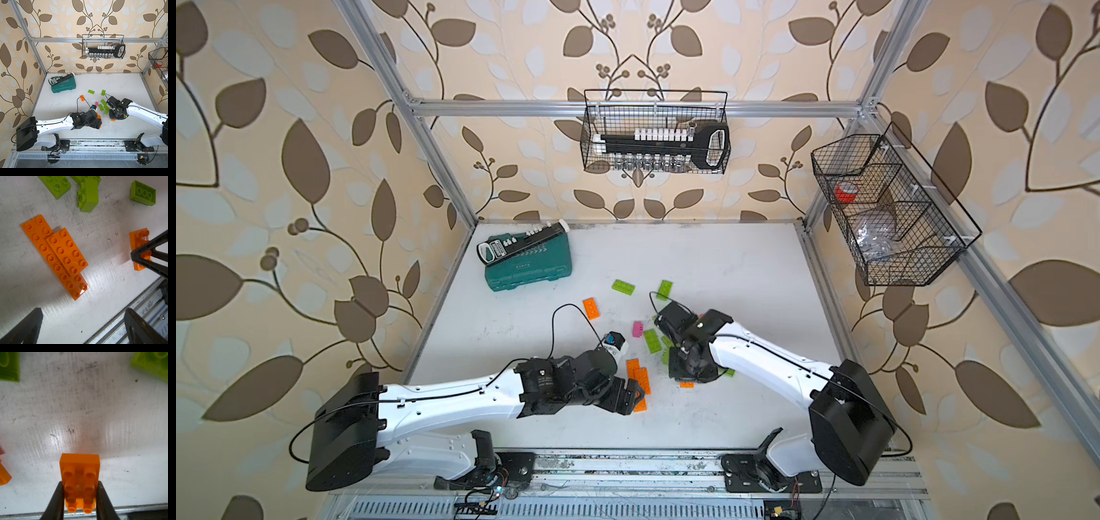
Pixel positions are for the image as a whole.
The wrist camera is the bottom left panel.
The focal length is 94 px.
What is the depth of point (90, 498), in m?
0.085
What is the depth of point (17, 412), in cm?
10.4
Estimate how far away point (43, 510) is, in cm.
16.3
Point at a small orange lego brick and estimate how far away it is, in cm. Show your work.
Location: (79, 468)
Opposite edges: (62, 483), (97, 484)
Apparent size = √((97 - 62)² + (484 - 483)²) = 35 px
Real size ≈ 3.2 cm
Distance from the camera = focal length × real size / apparent size = 94 × 3.2 / 35 = 8.6 cm
